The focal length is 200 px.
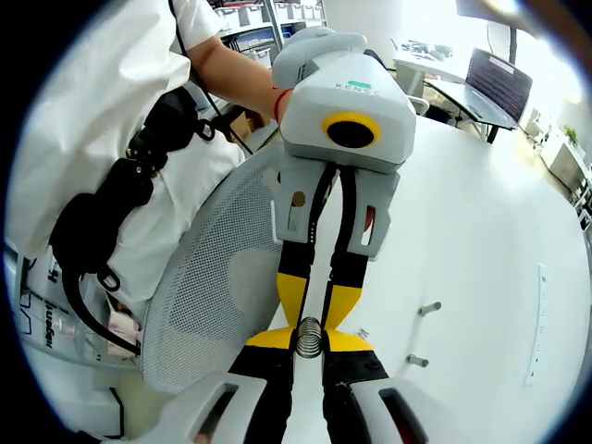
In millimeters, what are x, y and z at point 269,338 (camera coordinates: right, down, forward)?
(-18, 51, 89)

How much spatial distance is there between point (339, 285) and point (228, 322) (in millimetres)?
229

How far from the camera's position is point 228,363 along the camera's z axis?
0.823ft

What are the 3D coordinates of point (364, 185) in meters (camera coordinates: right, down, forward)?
(0.040, -0.034, 0.123)

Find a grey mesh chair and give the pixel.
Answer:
(212, 287)

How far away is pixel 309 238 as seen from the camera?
128 millimetres

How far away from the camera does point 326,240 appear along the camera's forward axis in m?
0.343

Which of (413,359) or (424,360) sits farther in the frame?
(413,359)

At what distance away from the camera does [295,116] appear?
0.082 meters

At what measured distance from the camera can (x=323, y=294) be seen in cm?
29.9

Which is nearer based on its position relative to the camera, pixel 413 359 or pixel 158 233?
pixel 158 233

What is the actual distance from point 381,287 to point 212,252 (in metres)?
0.263

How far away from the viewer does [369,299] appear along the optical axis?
0.282 meters

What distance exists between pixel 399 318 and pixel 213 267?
11.44 inches

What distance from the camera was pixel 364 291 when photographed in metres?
0.290

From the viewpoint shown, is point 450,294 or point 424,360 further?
point 450,294

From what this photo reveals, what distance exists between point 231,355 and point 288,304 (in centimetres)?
22.3

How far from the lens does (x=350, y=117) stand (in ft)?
0.230
